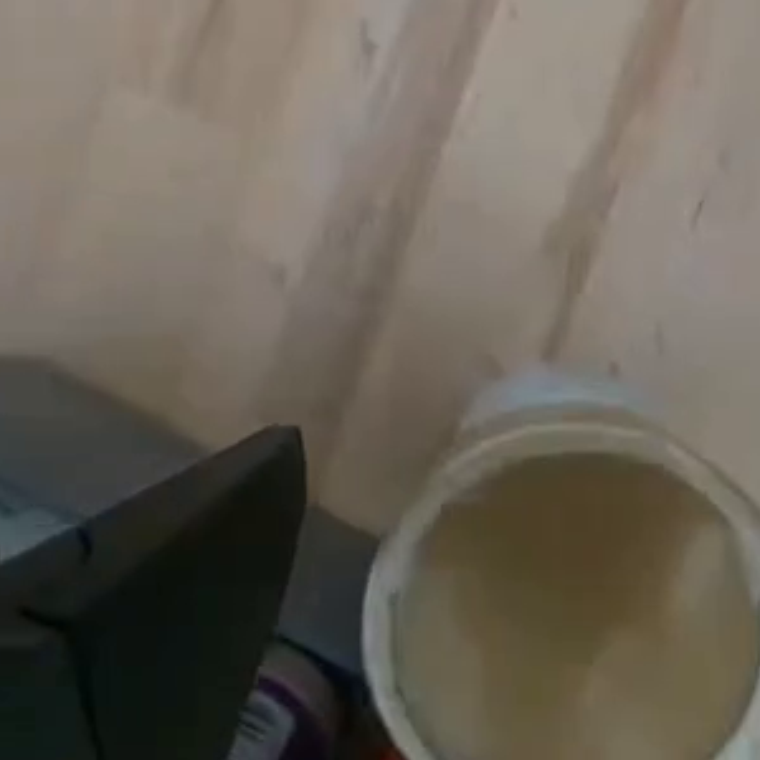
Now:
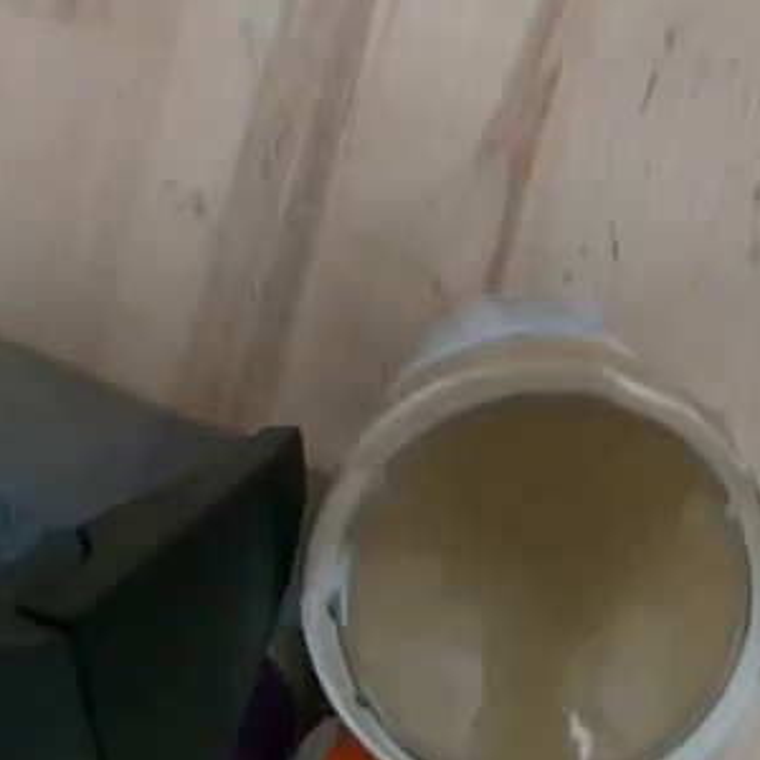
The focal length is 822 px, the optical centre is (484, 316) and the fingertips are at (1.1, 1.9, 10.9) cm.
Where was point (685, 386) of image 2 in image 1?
[717, 461]
